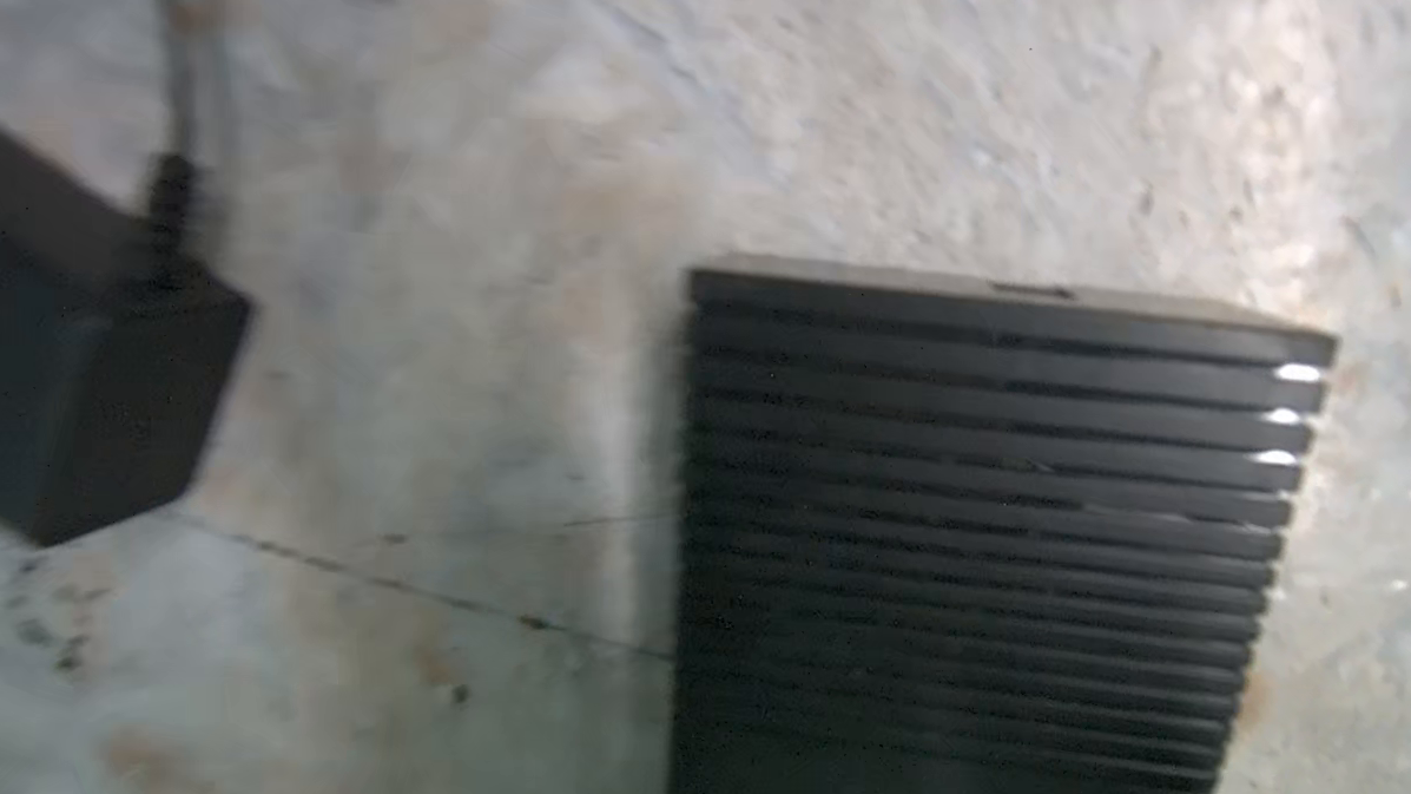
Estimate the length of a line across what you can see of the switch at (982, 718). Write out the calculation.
Real size ≈ 6.4 cm
Edge pixels: (673, 705), (1231, 729)
Apparent size = √((1231 − 673)² + (729 − 705)²) = 559 px
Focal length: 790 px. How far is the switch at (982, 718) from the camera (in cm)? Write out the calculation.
Depth = focal length × real size ÷ apparent size = 790 × 6.4 ÷ 559 = 9.0 cm
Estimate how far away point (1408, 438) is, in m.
0.104
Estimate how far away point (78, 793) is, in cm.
14.3
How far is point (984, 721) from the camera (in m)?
0.092
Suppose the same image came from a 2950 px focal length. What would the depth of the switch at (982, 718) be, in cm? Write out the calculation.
Depth = focal length × real size ÷ apparent size = 2950 × 6.4 ÷ 559 = 33.8 cm
